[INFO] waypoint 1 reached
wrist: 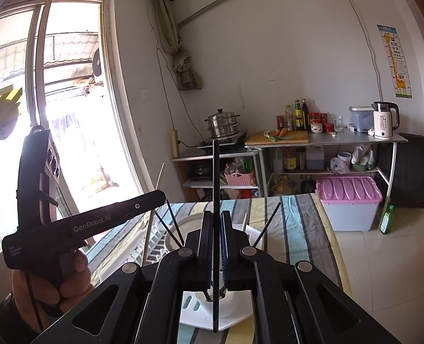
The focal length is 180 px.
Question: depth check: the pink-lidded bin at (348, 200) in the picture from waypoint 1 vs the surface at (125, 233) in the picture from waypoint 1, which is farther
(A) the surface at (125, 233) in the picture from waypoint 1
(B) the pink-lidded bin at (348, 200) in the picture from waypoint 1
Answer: B

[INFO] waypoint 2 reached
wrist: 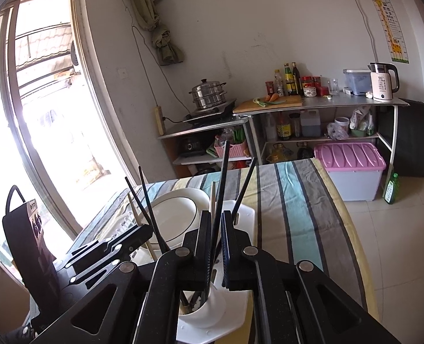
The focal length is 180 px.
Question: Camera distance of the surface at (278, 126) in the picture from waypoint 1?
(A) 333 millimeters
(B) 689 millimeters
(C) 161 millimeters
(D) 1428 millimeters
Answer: D

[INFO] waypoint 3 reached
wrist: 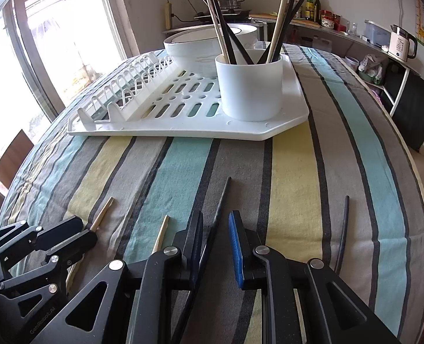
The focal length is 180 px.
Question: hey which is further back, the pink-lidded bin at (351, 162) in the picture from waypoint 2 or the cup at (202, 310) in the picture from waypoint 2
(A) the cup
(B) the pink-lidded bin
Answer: B

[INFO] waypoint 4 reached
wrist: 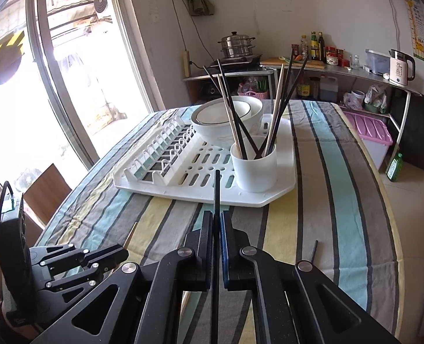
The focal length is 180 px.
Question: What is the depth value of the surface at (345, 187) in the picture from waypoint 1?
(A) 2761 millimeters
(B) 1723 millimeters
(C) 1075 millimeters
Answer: C

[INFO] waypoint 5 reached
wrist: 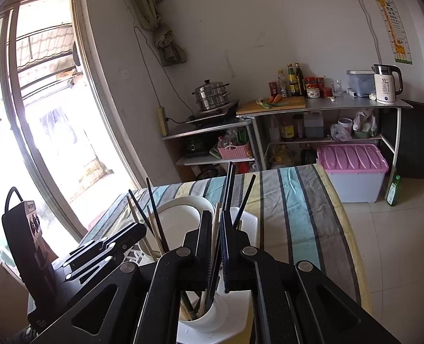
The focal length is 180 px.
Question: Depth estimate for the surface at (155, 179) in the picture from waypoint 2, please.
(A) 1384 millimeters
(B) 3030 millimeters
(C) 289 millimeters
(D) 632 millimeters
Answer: A

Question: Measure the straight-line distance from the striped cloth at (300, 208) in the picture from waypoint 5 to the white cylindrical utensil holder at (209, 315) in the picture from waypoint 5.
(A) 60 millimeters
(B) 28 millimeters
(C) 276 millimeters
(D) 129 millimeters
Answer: C

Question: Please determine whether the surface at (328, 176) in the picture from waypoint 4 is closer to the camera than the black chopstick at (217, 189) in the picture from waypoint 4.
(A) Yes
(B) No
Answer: B

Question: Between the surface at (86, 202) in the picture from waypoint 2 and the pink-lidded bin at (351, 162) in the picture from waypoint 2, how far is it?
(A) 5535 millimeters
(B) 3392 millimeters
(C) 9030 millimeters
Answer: B

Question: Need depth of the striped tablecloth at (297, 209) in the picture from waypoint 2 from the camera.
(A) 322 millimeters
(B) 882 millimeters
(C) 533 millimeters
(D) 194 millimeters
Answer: A

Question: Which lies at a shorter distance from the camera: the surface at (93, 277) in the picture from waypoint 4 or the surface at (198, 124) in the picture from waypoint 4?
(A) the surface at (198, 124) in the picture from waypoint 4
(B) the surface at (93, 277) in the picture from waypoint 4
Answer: B

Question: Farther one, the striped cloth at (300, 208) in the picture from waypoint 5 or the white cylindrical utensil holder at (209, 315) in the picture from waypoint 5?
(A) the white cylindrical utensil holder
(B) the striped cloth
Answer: B

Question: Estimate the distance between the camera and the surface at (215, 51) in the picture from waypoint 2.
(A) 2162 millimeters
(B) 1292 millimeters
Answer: B

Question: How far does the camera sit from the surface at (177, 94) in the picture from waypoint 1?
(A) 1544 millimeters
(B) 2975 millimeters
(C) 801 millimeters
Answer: A

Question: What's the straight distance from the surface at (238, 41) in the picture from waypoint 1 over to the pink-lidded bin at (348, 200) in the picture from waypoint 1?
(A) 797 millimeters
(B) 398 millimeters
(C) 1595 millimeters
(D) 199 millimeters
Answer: C

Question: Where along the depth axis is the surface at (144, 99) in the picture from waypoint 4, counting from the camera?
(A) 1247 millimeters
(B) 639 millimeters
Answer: A

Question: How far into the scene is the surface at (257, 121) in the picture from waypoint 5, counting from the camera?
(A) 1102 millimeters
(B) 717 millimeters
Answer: A

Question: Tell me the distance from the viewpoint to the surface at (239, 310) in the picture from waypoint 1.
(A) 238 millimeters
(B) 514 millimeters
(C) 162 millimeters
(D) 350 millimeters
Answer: A

